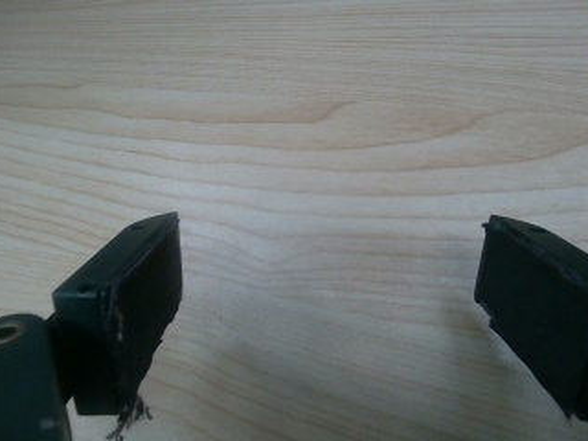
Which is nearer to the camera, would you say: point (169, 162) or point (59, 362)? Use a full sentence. Of point (169, 162) and point (59, 362), the lower depth value goes to point (59, 362).
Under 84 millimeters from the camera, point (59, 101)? No
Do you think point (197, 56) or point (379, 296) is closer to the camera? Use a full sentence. In the comparison between point (197, 56) and point (379, 296), the closer to the camera is point (379, 296).
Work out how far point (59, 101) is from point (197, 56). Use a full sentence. In the real scene, point (59, 101) and point (197, 56) are separated by 71 millimeters, point to point.
